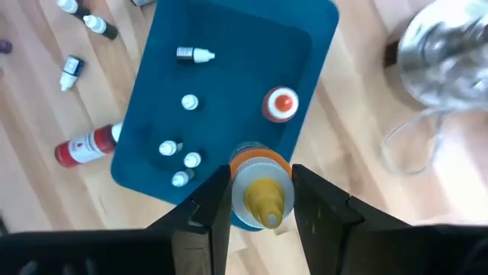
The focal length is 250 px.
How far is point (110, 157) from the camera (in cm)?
34.1
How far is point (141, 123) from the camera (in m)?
0.30
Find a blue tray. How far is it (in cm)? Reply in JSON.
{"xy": [267, 37], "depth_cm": 31.4}
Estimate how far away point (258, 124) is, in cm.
32.4
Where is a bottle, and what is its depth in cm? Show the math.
Position in the image: (80, 150)
Edges: (86, 134), (95, 158)
Apparent size = sqrt((95 - 86)^2 + (158 - 134)^2) = 26 px
True size ≈ 3.1 cm
Distance from the camera = focal length * true size / apparent size = 250 * 3.1 / 26 = 29.8 cm
